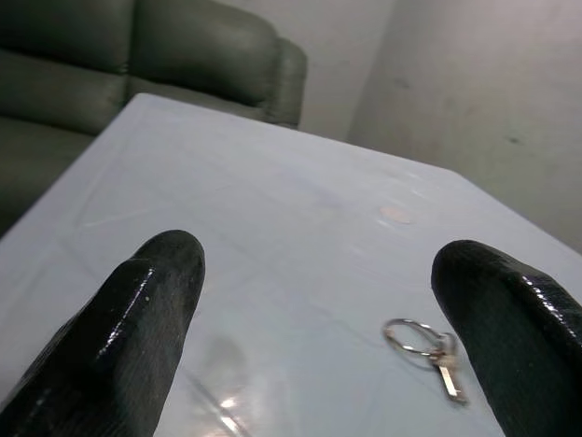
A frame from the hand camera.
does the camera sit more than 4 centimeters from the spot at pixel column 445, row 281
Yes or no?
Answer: Yes
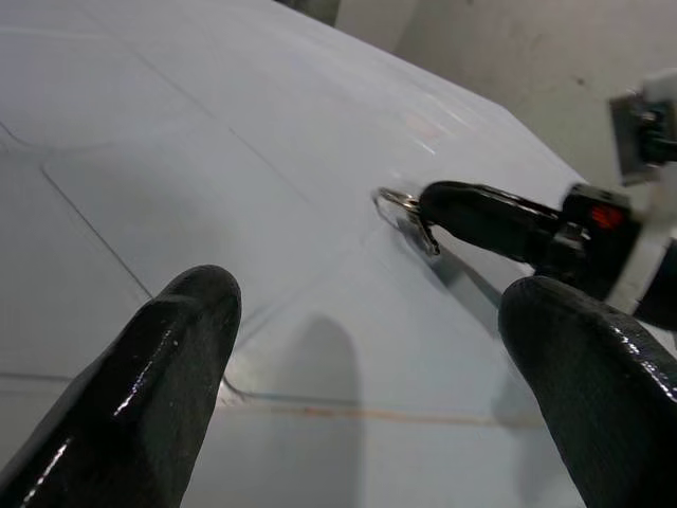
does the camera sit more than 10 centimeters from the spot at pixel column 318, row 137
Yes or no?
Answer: Yes
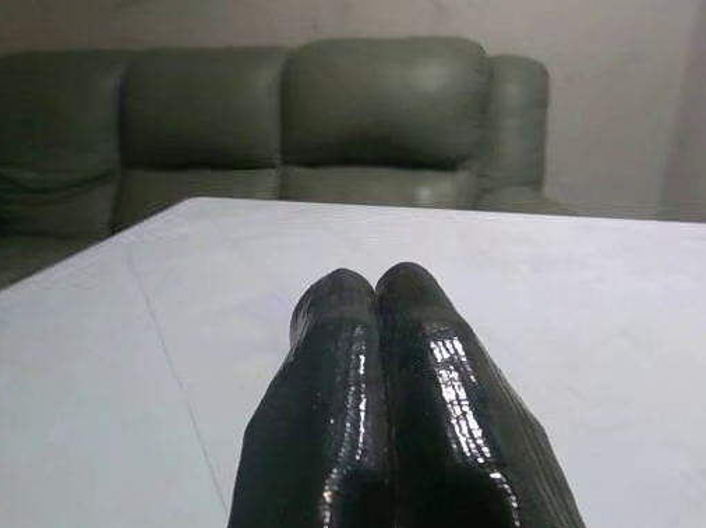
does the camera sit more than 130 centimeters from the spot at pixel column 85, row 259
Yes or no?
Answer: No
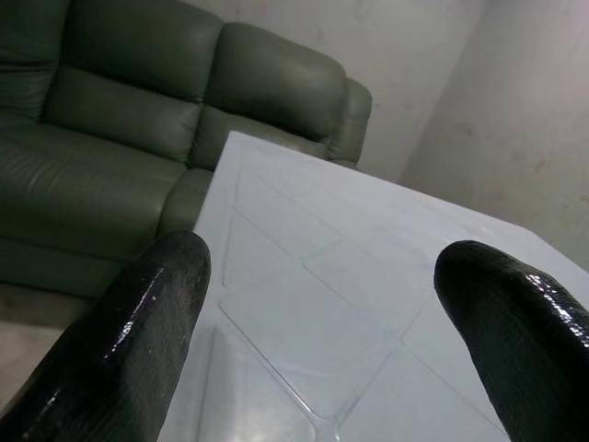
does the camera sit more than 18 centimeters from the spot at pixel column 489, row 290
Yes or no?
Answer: No
